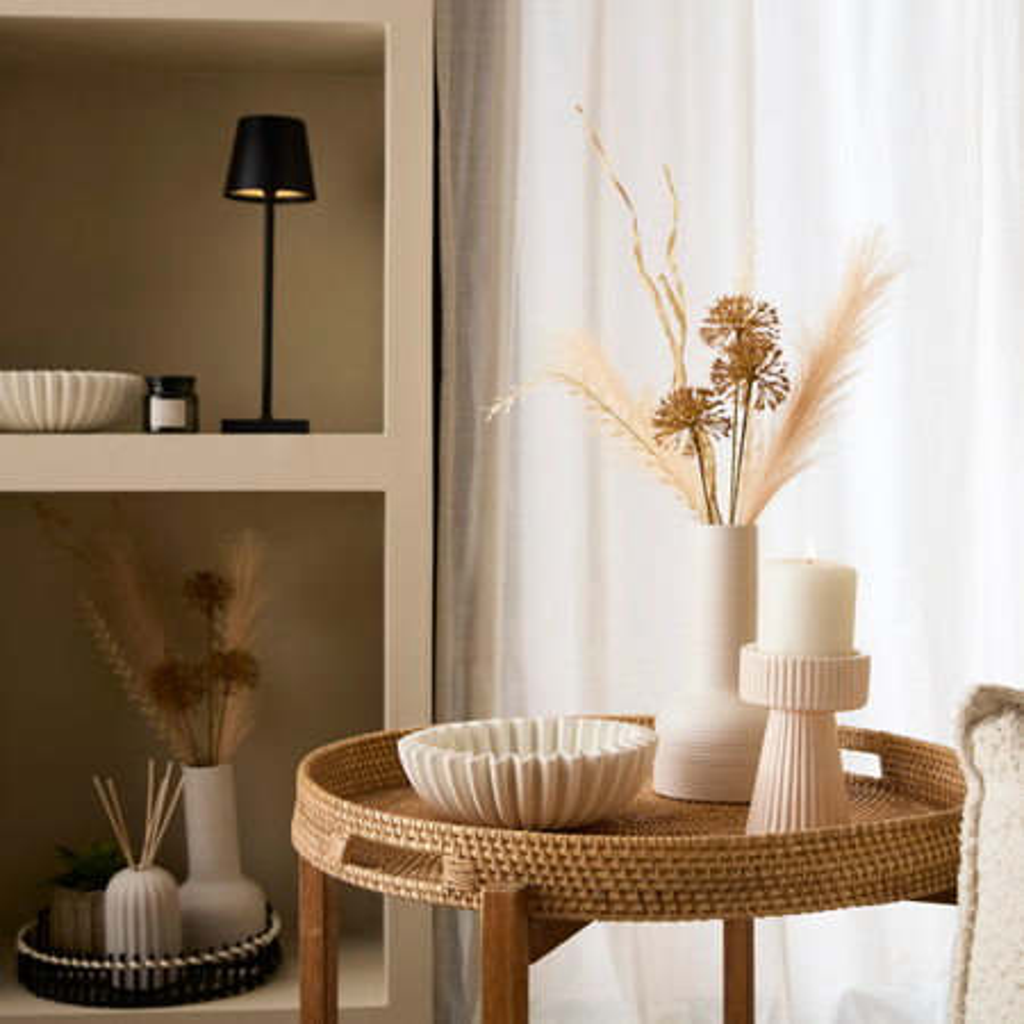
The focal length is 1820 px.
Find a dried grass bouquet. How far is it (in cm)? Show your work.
Pixel: (733, 383)
Opposite edges: (492, 415), (874, 324)
Size in the image = √((874 − 492)² + (415 − 324)²) = 393 px
Physical size ≈ 38.9 cm
Depth = focal length × physical size / size in the image = 1820 × 38.9 / 393 = 180.1 cm
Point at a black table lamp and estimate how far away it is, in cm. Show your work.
Pixel: (269, 185)
Opposite edges: (265, 433), (271, 117)
Size in the image = √((271 − 265)² + (433 − 117)²) = 316 px
Physical size ≈ 39.5 cm
Depth = focal length × physical size / size in the image = 1820 × 39.5 / 316 = 227.5 cm
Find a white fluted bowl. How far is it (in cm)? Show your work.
Pixel: (529, 770)
Opposite edges: (406, 772), (649, 768)
Size in the image = √((649 − 406)² + (772 − 768)²) = 243 px
Physical size ≈ 21.4 cm
Depth = focal length × physical size / size in the image = 1820 × 21.4 / 243 = 160.3 cm
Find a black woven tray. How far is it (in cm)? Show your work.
Pixel: (135, 975)
Opposite edges: (19, 972), (278, 965)
Size in the image = √((278 − 19)² + (972 − 965)²) = 259 px
Physical size ≈ 31.9 cm
Depth = focal length × physical size / size in the image = 1820 × 31.9 / 259 = 224.2 cm
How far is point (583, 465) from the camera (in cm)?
240.9
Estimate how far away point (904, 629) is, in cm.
243.0
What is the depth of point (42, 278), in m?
2.519
